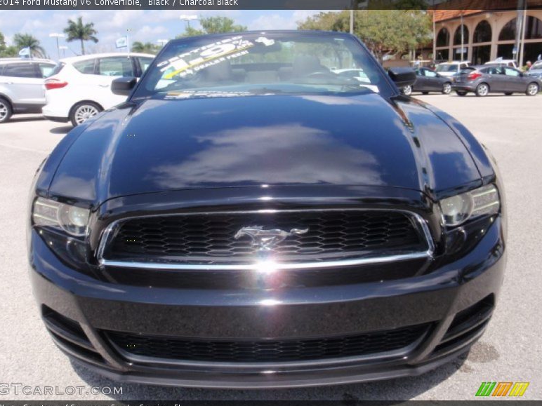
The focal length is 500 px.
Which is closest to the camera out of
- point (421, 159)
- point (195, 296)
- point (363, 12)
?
point (195, 296)

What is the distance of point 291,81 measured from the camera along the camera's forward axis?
327 centimetres

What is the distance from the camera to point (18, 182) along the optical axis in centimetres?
620

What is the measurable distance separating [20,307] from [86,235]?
1454 millimetres

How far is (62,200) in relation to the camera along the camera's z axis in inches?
75.4

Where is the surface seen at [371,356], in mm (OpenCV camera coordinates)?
(349, 537, 1758)

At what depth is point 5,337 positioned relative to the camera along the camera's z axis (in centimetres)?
261

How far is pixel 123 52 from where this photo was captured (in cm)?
1139

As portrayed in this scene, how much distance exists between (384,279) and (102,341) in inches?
39.7

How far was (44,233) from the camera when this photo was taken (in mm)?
1925

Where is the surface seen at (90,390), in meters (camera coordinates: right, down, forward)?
(-0.78, 0.82, 2.18)

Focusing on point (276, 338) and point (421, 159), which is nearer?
point (276, 338)

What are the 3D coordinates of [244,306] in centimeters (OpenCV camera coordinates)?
(-9, 34, 164)

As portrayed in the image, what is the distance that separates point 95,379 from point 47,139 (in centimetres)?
895

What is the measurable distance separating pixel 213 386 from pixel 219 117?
4.06 ft

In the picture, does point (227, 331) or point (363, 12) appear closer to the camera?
point (227, 331)

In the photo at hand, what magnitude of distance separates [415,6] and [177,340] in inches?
1951

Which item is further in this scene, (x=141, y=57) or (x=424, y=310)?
(x=141, y=57)

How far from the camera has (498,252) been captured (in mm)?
1900

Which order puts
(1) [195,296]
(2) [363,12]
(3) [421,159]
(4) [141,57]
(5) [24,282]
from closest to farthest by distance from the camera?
(1) [195,296], (3) [421,159], (5) [24,282], (4) [141,57], (2) [363,12]

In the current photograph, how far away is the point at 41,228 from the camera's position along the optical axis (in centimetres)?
195

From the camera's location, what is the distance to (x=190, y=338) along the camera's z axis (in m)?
1.71

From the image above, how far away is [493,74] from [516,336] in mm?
22960
